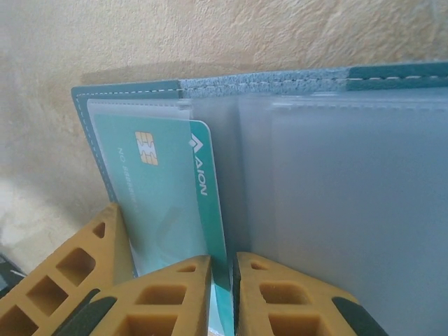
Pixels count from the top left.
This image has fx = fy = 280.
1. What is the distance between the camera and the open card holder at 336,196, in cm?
6.3 cm.
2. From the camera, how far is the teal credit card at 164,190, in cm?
9.4 cm.
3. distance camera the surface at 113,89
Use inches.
3.9 in.
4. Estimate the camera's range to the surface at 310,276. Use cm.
7.5 cm.
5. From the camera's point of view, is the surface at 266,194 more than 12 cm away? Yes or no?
No.
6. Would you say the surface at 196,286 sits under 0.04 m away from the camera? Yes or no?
No.
